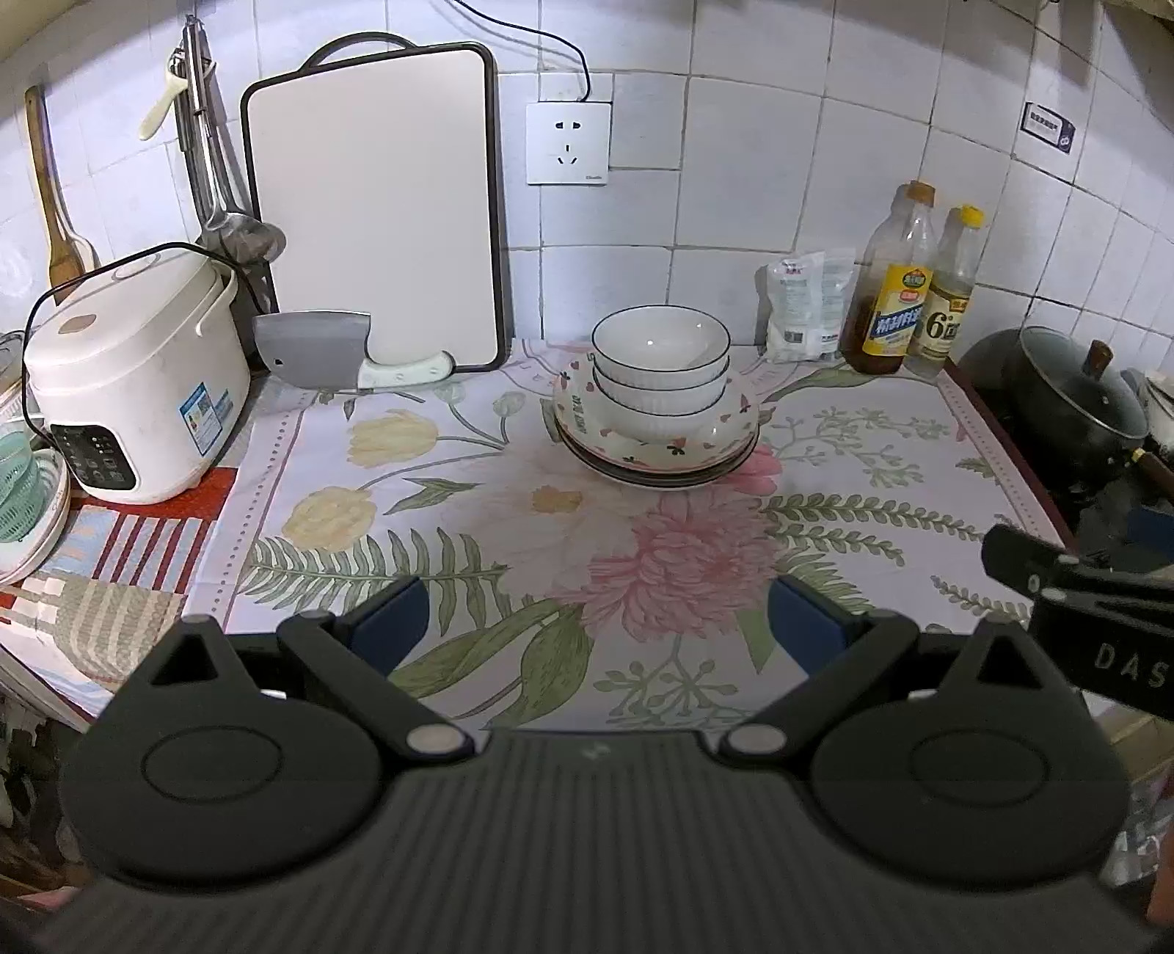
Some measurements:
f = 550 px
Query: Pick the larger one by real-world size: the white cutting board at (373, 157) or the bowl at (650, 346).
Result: the white cutting board
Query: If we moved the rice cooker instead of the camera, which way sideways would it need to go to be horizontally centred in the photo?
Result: right
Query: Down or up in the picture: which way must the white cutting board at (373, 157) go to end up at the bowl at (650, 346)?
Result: down
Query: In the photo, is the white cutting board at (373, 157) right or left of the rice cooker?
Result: right
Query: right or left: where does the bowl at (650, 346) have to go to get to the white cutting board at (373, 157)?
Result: left
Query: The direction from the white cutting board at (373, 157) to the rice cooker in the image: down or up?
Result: down
